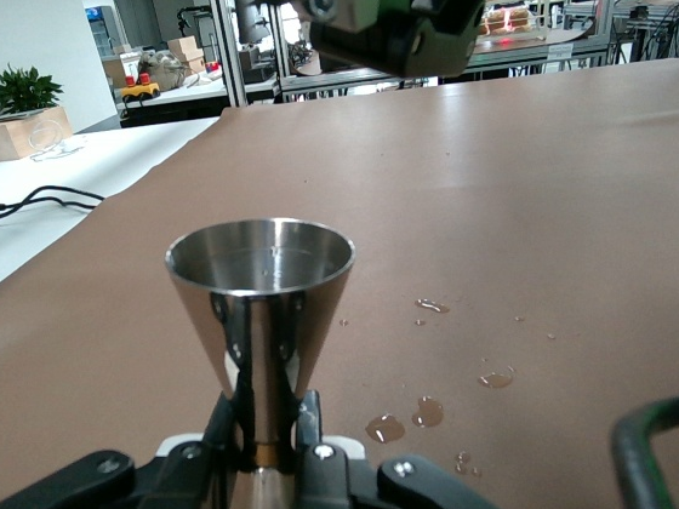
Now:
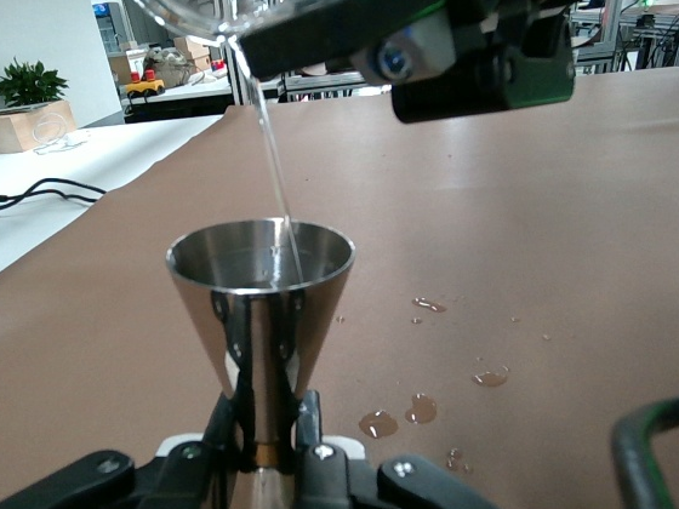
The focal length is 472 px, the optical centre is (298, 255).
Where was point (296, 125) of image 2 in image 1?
[292, 126]
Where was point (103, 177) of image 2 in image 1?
[101, 183]
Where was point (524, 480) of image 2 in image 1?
[533, 482]
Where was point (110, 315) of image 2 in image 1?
[113, 324]
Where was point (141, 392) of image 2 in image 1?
[145, 401]
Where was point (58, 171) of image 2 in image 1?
[56, 178]
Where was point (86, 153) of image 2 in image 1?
[83, 159]
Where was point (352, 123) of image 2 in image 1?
[348, 122]
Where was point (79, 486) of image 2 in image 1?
on the gripper
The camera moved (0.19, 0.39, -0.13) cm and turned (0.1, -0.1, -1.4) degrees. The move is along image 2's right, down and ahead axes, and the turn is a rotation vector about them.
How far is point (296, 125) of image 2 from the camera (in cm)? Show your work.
In image 1: (292, 126)
Lens distortion: small
With the camera's turn undone = (292, 126) rotated by (-0.1, 0.1, 1.4) degrees = (296, 127)
Disparity in y = 127 - 125 = 2 px, too small to triangulate
Estimated depth ~ 104.8 cm
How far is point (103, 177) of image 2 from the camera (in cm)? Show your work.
In image 1: (101, 183)
Lens distortion: small
With the camera's turn undone = (101, 183) rotated by (-0.1, 0.1, 1.4) degrees = (104, 179)
Disparity in y = 179 - 177 = 2 px, too small to triangulate
Estimated depth ~ 87.7 cm
